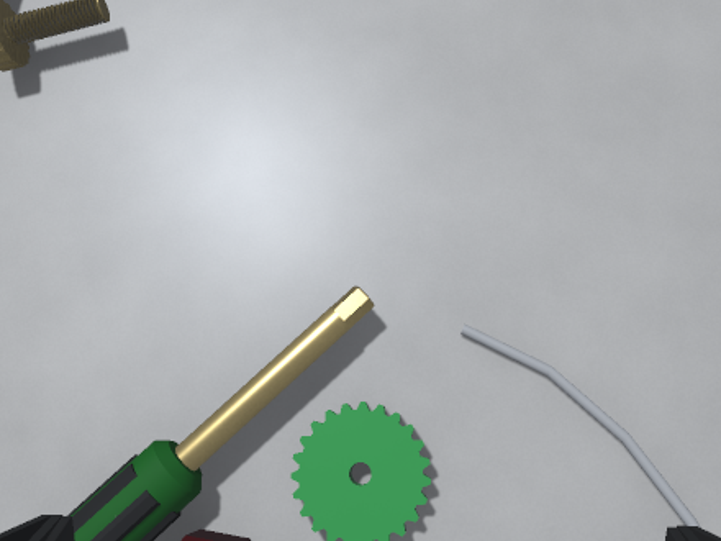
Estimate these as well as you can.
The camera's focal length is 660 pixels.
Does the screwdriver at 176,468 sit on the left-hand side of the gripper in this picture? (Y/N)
Y.
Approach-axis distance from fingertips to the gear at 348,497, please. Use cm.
6.8
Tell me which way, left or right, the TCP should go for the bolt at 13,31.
left
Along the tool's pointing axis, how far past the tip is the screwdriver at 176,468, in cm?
6.5
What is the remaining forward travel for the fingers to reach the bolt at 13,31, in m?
0.144
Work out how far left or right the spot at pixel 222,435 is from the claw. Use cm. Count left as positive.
4.2
